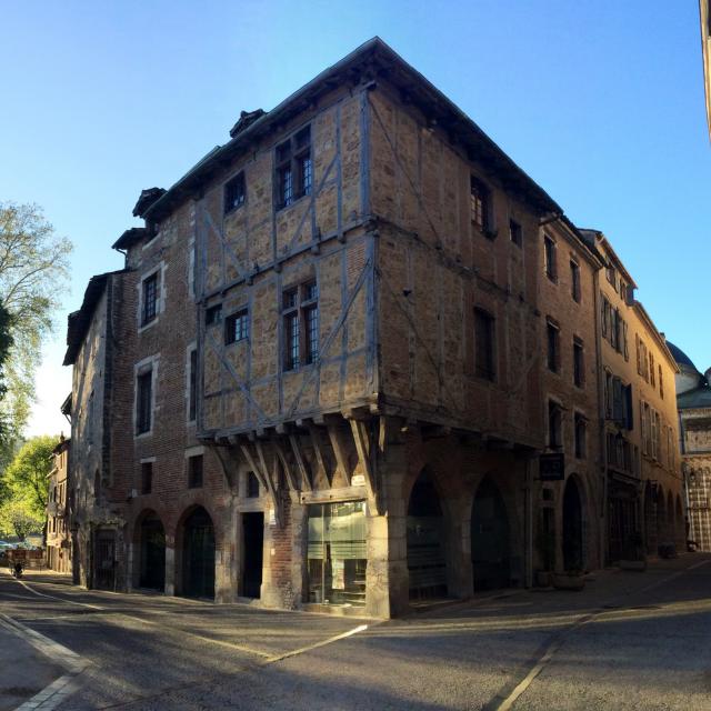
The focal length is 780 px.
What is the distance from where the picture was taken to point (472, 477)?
650 inches

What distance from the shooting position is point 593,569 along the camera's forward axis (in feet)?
74.9

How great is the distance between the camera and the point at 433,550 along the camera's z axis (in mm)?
15656

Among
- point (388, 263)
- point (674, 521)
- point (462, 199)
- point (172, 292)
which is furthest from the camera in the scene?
point (674, 521)

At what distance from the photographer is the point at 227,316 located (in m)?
17.4

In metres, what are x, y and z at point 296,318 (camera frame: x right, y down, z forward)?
(-1.18, -0.74, 15.52)

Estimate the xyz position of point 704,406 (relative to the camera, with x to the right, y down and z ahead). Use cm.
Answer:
(2117, 306, 4750)

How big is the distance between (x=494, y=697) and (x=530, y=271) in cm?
1340

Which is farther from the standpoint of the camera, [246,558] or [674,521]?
[674,521]

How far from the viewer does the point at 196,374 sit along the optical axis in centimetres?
1952

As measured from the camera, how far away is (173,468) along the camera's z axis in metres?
20.0

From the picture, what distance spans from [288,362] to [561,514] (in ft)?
31.7

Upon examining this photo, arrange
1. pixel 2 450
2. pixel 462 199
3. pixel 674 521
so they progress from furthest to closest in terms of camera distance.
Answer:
pixel 674 521
pixel 2 450
pixel 462 199

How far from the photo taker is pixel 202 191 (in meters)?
19.2

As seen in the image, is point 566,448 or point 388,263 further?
point 566,448

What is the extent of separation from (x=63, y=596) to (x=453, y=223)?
45.0 feet

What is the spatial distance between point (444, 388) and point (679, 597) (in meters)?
6.60

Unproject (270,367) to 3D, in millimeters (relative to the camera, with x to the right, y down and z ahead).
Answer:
(-1697, 233, 15648)

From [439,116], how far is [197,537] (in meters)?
11.5

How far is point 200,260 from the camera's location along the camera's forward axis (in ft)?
61.8

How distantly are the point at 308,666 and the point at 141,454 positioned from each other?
13.6 meters

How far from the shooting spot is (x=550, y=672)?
864 centimetres
